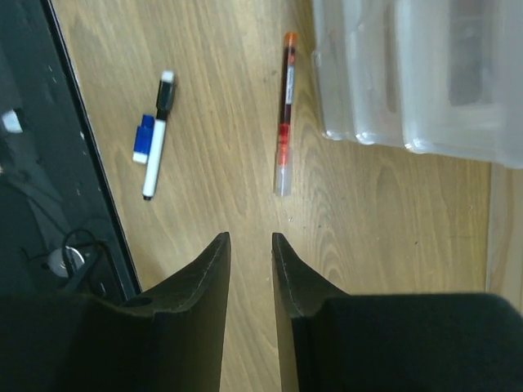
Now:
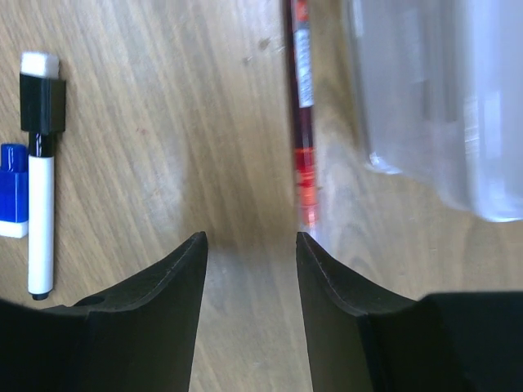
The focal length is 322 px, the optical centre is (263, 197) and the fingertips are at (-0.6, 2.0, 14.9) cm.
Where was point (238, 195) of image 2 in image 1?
[256, 148]
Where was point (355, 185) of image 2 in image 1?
[318, 146]
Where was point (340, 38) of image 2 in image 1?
[311, 71]
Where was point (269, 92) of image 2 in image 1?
[275, 96]
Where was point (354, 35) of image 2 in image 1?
[316, 66]
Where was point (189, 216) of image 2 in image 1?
[230, 158]
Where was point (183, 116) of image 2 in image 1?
[232, 105]
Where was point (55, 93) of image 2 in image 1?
[172, 90]
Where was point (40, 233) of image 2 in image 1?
[153, 162]
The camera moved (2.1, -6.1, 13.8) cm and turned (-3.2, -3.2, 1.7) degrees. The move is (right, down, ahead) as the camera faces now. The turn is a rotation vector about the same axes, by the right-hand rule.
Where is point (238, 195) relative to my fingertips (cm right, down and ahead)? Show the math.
In image 1: (256, 148)
Lens distortion: small
Without the rotation = (256, 148) rotated by (3.2, 3.2, -1.7) degrees = (272, 129)
Parallax in y = 129 - 195 = -66 px
Pixels from centre = 129 - 197 = -68 px
Depth = (focal length · move down - pixels from centre · move ahead) / parallax = (322 · (-6.1) - (-68) · 13.8) / (-66) = (-1964.2 - (-938.4)) / (-66) = -1025.8 / (-66) = 15.5 cm
Right of the camera = (x - centre x) · depth / focal length = (238 - 263) · 15.5 / 322 = -1.2 cm
Down from the camera = (y - centre y) · depth / focal length = (195 - 197) · 15.5 / 322 = -0.1 cm
Offset = (right, down, depth) - fingertips = (-1.2, -0.1, 15.5) - (-0.6, 2.0, 14.9) = (-0.6, -2.1, 0.6) cm
If I closed now, would that point be between the fingertips? no
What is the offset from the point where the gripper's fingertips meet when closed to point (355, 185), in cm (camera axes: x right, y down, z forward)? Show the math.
In image 1: (318, 146)
Lens distortion: small
Without the rotation = (318, 146) rotated by (3.2, 3.2, -1.7) degrees = (336, 125)
Parallax in y = 125 - 185 = -60 px
Pixels from centre = 125 - 197 = -72 px
Depth = (focal length · move down - pixels from centre · move ahead) / parallax = (322 · (-6.1) - (-72) · 13.8) / (-60) = (-1964.2 - (-993.6)) / (-60) = -970.6 / (-60) = 16.2 cm
Right of the camera = (x - centre x) · depth / focal length = (355 - 263) · 16.2 / 322 = 4.6 cm
Down from the camera = (y - centre y) · depth / focal length = (185 - 197) · 16.2 / 322 = -0.6 cm
Offset = (right, down, depth) - fingertips = (4.6, -0.6, 16.2) - (-0.6, 2.0, 14.9) = (5.2, -2.6, 1.3) cm
If I closed now, would that point be between the fingertips? no
